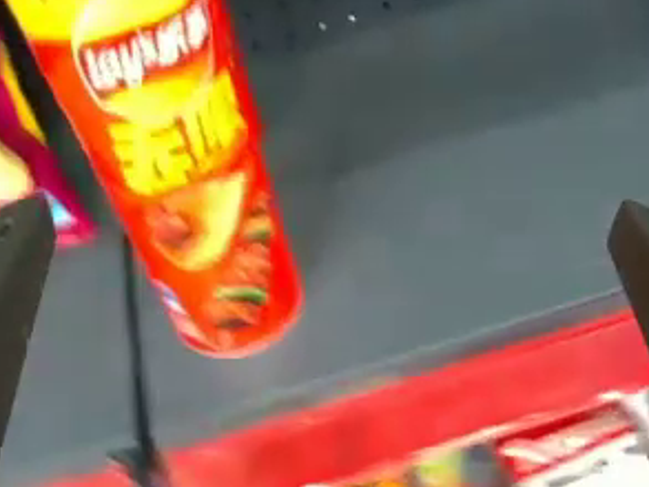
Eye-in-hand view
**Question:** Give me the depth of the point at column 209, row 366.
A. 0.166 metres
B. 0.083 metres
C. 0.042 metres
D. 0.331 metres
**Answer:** D

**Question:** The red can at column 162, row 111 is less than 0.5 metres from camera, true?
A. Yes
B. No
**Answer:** A

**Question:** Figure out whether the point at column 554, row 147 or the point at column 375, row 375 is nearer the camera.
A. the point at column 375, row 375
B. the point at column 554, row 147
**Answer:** A

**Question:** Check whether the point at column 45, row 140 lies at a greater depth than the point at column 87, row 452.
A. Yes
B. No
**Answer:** A

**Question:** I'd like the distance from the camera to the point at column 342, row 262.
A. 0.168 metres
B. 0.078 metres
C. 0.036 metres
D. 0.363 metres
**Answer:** D

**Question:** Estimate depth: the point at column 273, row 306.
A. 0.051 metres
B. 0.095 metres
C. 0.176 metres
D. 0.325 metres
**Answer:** D

